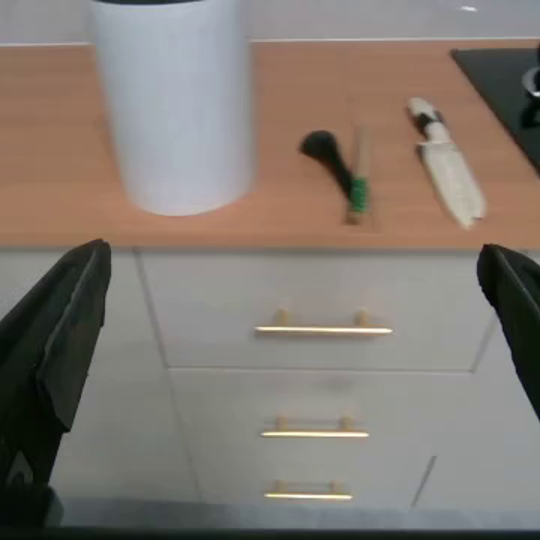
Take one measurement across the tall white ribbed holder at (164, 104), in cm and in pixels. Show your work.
Real size ≈ 12.8 cm
Edge pixels: (107, 111), (251, 94)
Size in pixels = √((251 - 107)² + (111 - 94)²) = 145 px
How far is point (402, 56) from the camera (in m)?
0.768
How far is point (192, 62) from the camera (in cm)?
38.4
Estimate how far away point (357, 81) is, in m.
0.690
